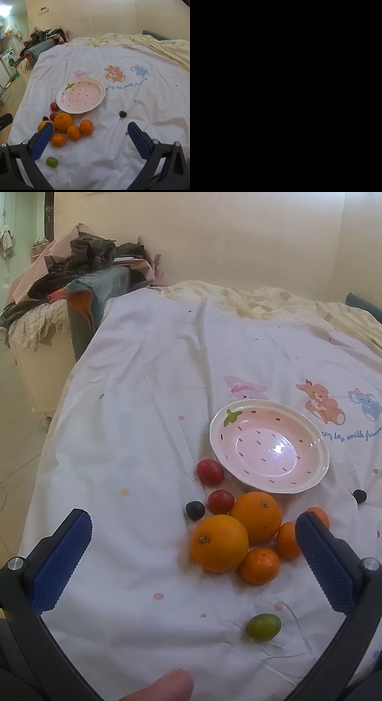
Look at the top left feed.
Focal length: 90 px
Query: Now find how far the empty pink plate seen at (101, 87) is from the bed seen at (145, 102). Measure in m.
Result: 0.186 m
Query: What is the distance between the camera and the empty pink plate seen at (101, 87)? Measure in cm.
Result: 37.2 cm
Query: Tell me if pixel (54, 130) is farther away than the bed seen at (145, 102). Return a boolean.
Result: false
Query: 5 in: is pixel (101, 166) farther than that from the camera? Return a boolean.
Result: true
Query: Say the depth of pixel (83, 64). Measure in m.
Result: 0.560 m
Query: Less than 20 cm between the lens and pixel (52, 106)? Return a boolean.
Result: false
